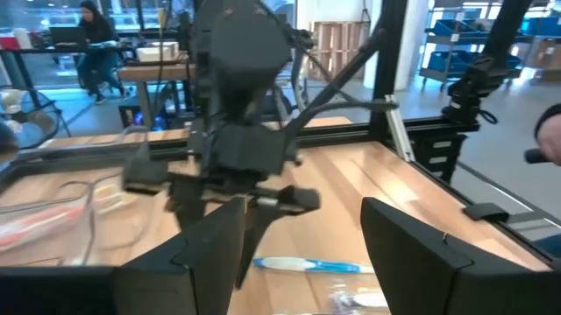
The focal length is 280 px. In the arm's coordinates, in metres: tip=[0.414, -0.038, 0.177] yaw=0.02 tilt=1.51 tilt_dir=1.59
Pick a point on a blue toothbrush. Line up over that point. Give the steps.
Blue toothbrush: at (306, 263)
Where the gripper would land: below the picture
Offset right in the picture ≈ 0.011 m
Offset up in the picture ≈ 0.152 m
Picture right, in the arm's axes = (cos(yaw), sin(yaw)) = (cos(0.02), sin(0.02)) = (1.000, 0.020)
Picture up, in the arm's axes = (-sin(yaw), cos(yaw)) = (-0.020, 1.000)
Move = offset right · picture right + offset up · picture up = 0.011 · (1.000, 0.020) + 0.152 · (-0.020, 1.000) = (0.008, 0.152) m
New position = tip + move = (0.414, -0.038) + (0.008, 0.152) = (0.422, 0.114) m
Distance to move = √(0.008² + 0.152²) = 0.152 m
Already lined up (within 0.02 m)? 0.152 ≥ 0.02, so no
